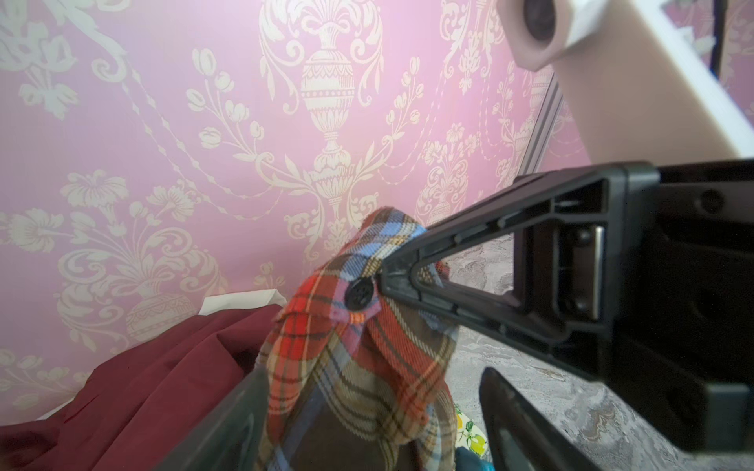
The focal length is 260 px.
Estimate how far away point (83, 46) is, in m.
0.236
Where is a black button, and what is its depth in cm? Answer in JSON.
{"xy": [359, 291], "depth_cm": 9.7}
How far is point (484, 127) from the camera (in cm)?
59.2
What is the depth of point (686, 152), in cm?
8.1
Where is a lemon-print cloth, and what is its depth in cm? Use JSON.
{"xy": [469, 437], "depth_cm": 35.4}
